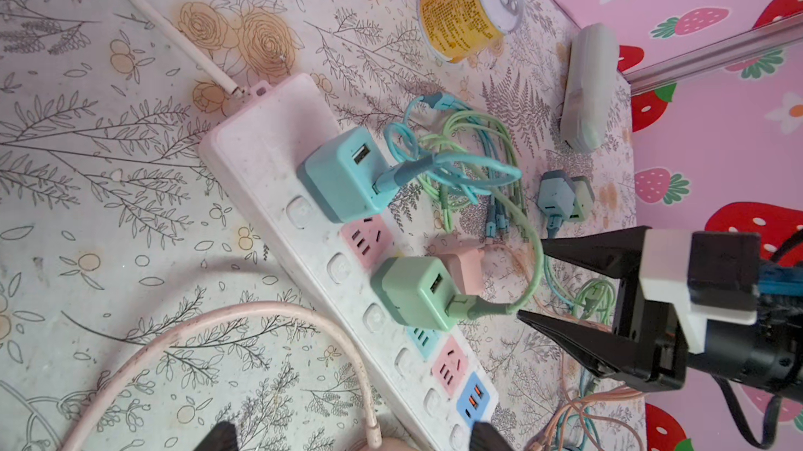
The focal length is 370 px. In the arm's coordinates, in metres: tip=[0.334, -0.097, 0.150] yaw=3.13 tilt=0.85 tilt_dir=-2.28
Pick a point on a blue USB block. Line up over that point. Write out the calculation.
Blue USB block: at (339, 171)
Spot straight below the gripper: (202, 361)
Offset right in the picture ≈ 0.043 m
Offset up in the picture ≈ 0.093 m
Picture right, in the arm's axes = (cos(yaw), sin(yaw)) = (cos(3.13), sin(3.13)) = (-1.000, 0.012)
Picture up, in the arm's axes = (-sin(yaw), cos(yaw)) = (-0.012, -1.000)
Move = offset right * picture right + offset up * picture up = 0.043 * (-1.000, 0.012) + 0.093 * (-0.012, -1.000) = (-0.044, -0.092) m
New position = tip + move = (0.334, -0.097) + (-0.044, -0.092) = (0.290, -0.189) m
Distance to move = sqrt((-0.044)^2 + (-0.092)^2) = 0.102 m
Lined up before the move (within 0.02 m)? 0.102 >= 0.02, so no
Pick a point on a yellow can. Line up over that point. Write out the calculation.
Yellow can: at (471, 5)
Spot straight below the gripper: (202, 361)
Offset right in the picture ≈ 0.180 m
Offset up in the picture ≈ 0.252 m
Picture right, in the arm's axes = (cos(yaw), sin(yaw)) = (cos(3.13), sin(3.13)) = (-1.000, 0.012)
Picture up, in the arm's axes = (-sin(yaw), cos(yaw)) = (-0.012, -1.000)
Move = offset right * picture right + offset up * picture up = 0.180 * (-1.000, 0.012) + 0.252 * (-0.012, -1.000) = (-0.183, -0.250) m
New position = tip + move = (0.334, -0.097) + (-0.183, -0.250) = (0.151, -0.347) m
Distance to move = sqrt((-0.183)^2 + (-0.250)^2) = 0.310 m
Lined up before the move (within 0.02 m)? 0.310 >= 0.02, so no
